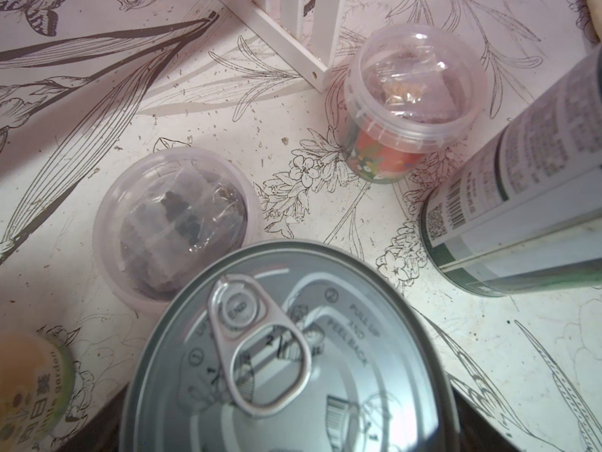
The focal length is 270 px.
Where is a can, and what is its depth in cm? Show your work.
Pixel: (291, 316)
Edge pixels: (146, 345), (431, 345)
Apparent size = 431 - 146 = 285 px
True size ≈ 7.0 cm
Distance from the camera = focal length × true size / apparent size = 270 × 7.0 / 285 = 6.6 cm
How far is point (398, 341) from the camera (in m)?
0.068
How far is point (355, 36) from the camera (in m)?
0.236
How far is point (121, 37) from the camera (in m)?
0.234
